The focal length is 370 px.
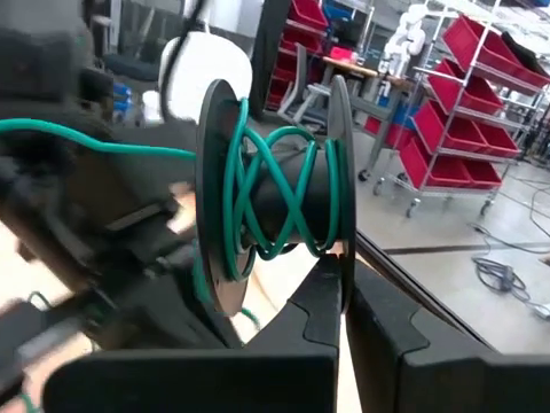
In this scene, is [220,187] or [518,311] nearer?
[220,187]

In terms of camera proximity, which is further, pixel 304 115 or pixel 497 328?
pixel 304 115

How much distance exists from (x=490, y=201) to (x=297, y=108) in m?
2.164

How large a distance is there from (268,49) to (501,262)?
3364 millimetres

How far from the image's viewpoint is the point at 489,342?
1.686m

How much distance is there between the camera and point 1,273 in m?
0.350

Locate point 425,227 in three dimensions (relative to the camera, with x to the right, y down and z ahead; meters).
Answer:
(1.211, 0.170, 2.870)

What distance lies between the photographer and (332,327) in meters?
0.063

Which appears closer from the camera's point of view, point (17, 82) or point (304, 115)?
point (17, 82)

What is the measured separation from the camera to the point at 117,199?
0.176 m

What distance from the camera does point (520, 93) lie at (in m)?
3.094

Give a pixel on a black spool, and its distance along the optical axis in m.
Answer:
[272, 196], 0.113 m

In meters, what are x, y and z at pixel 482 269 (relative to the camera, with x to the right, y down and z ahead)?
(1.422, 0.427, 2.401)

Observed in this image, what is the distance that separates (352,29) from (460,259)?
10.545 ft

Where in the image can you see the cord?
[55, 130]

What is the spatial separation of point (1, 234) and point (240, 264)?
1.269 ft

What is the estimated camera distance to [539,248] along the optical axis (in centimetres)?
303.2

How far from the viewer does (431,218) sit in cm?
309.1

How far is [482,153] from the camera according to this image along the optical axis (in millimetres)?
3086
